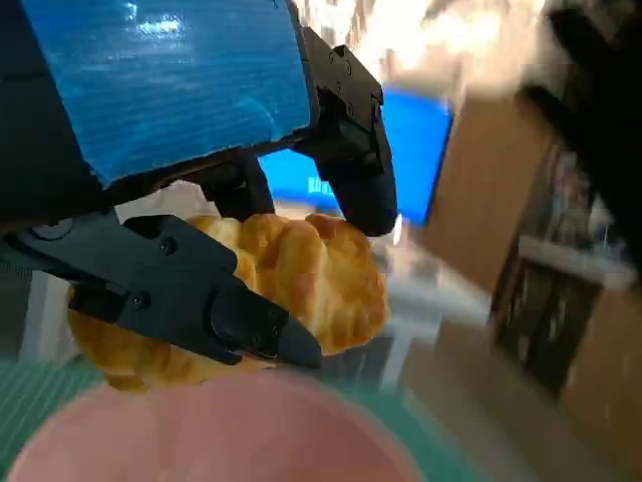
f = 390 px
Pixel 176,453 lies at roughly 9.4 in from the camera.
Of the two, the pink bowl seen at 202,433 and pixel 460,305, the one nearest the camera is the pink bowl seen at 202,433.
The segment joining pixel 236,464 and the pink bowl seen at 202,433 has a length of 1.2 in.
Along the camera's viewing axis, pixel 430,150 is 42.6 in out.
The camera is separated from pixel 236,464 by 10.0 in.
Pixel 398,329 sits 37.8 in from the camera.
